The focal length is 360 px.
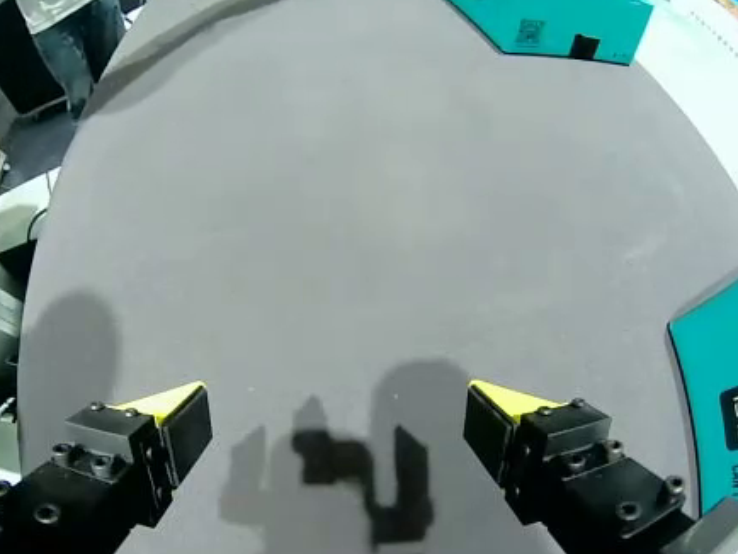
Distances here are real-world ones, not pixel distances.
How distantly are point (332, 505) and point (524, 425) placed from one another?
0.570 ft

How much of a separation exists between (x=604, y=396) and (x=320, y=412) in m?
0.22

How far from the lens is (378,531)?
0.634 ft

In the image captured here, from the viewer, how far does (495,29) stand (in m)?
0.40

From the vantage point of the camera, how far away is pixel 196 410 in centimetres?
9.2

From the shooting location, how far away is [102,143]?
0.34 m

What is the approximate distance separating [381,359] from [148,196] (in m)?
0.27

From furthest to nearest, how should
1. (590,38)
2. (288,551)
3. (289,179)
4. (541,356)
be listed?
(590,38) > (289,179) > (541,356) > (288,551)

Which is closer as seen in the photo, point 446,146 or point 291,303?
point 291,303

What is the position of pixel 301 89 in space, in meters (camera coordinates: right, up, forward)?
(-0.073, 0.213, 0.365)

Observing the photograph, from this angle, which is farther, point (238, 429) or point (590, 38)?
point (590, 38)

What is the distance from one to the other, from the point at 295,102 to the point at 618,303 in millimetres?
378

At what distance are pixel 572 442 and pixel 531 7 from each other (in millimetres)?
501

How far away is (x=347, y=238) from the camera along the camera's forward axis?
0.28m

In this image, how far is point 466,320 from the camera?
256 millimetres

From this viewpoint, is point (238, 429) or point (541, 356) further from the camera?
point (541, 356)

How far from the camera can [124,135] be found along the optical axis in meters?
0.34

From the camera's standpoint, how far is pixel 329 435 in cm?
22.1

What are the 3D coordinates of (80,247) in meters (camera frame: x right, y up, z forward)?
(-0.287, 0.027, 0.276)

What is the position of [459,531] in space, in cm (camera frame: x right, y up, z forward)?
(6.4, -17.0, 19.2)

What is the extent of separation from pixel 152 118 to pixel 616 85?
0.66m

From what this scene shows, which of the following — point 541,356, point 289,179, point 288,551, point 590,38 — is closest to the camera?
point 288,551

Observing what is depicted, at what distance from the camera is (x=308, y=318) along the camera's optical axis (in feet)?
0.84
